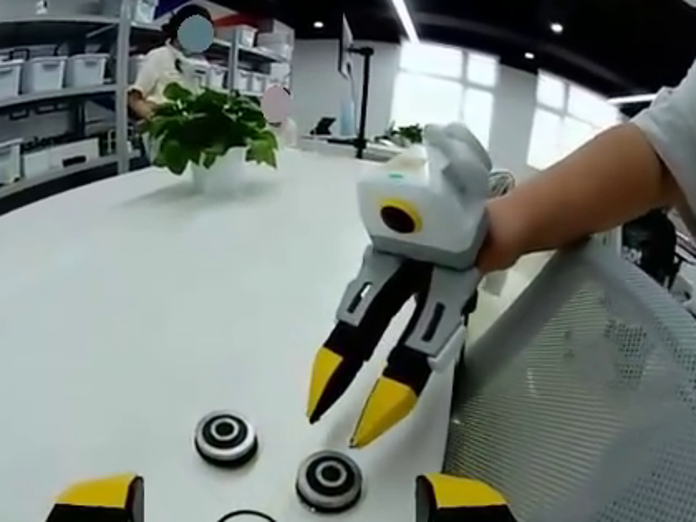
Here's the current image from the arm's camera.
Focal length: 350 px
> Does the camera see point (78, 289) at a greater distance than point (420, 93)? Answer in JSON.
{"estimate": false}
> How far is point (78, 289) located from point (77, 476) in mm? Answer in JSON.
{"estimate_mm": 301}
> Could you estimate how far point (131, 511) is from the camera in mm? Answer in JSON.
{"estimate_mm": 63}
> Next, the distance between point (420, 93) and point (136, 511). In mm, please. Answer in JSON.
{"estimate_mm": 5533}
> I want to know how far point (136, 511) is from the camera. In mm, please. Answer in JSON.
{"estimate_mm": 69}
> What depth does the camera see point (270, 227) at in mm? Answer in JSON.
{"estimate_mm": 642}
